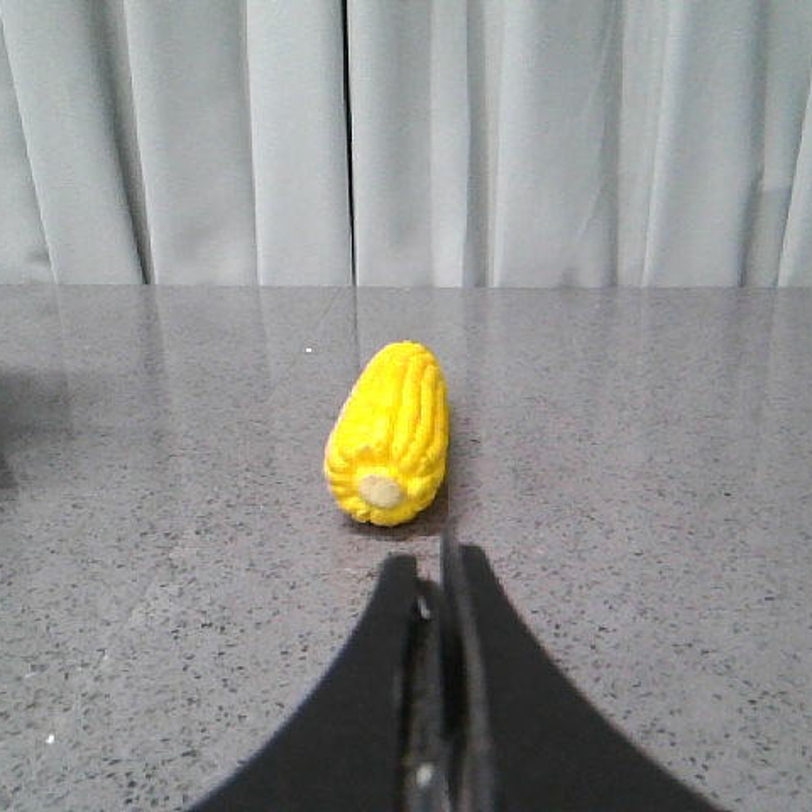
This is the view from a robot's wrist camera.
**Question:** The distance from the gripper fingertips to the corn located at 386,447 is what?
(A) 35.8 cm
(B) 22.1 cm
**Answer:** B

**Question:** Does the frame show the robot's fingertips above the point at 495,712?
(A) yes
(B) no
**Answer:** A

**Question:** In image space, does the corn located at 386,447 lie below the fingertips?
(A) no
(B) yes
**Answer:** A

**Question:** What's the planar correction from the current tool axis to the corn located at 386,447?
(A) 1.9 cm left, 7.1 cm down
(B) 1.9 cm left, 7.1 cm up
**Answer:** A

